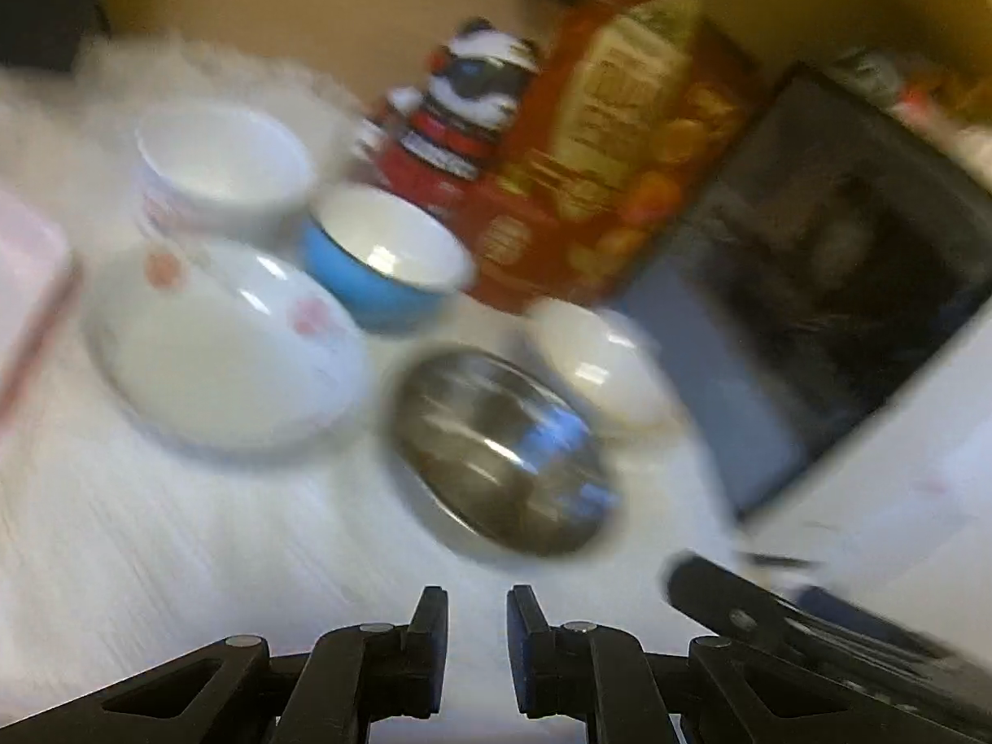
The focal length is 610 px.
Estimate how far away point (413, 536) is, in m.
0.373
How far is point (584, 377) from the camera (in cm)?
59.0
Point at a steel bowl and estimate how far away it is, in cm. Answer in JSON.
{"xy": [500, 460], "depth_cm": 44.3}
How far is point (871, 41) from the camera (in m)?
0.539
